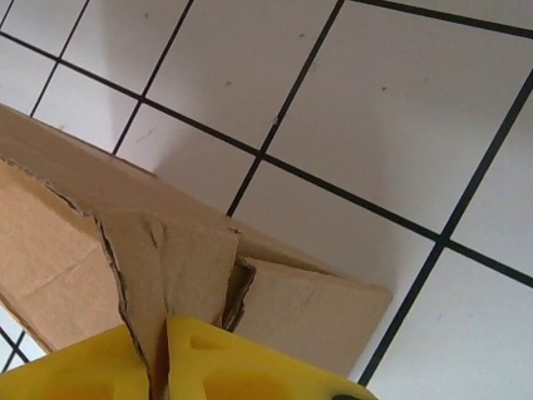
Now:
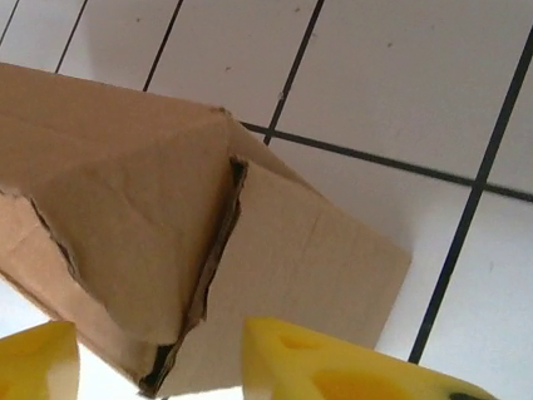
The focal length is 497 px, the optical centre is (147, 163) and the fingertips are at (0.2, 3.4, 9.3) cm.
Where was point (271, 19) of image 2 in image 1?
[275, 40]
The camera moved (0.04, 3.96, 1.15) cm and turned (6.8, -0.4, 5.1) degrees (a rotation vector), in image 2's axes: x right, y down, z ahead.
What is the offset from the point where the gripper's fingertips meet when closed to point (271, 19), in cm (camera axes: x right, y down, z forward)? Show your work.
Same point in image 1: (275, 40)
Lens distortion: small
Without the rotation = (275, 40) rotated by (-6.8, 0.4, -5.1) degrees = (267, 90)
Parallax in y = 90 - 19 = 71 px
Pixels from centre = 90 - 163 = -73 px
Depth = (focal length * move down - pixels from centre * move ahead) / parallax = (497 * 3.96 - (-73) * 1.15) / 71 = (1968.12 - (-83.95)) / 71 = 2052.07 / 71 = 28.9 cm
Right of the camera = (x - centre x) * depth / focal length = (271 - 147) * 28.9 / 497 = 7.2 cm
Down from the camera = (y - centre y) * depth / focal length = (19 - 163) * 28.9 / 497 = -8.4 cm
From the fingertips = (right, down, depth) - fingertips = (7.2, -8.4, 28.9) - (0.2, 3.4, 9.3) = (7.0, -11.8, 19.6) cm
Would the fingertips close on that exact spot? no
